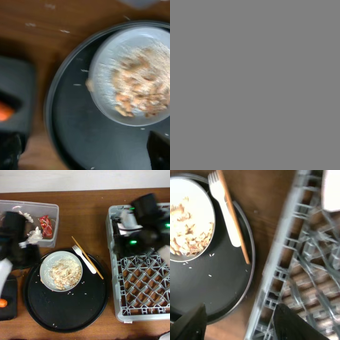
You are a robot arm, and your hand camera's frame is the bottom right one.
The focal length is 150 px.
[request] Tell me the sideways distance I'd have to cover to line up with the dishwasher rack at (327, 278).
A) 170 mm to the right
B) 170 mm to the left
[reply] A
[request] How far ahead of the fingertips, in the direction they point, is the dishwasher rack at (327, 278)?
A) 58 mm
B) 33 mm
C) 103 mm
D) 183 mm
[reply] D
